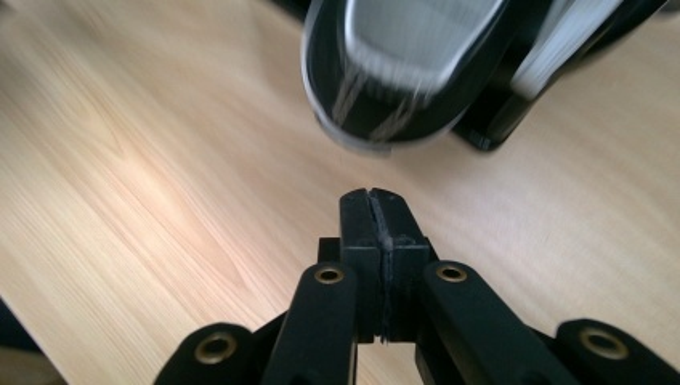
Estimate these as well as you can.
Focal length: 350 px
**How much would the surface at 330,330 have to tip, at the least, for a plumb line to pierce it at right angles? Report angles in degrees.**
54 degrees

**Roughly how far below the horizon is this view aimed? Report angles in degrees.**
73 degrees

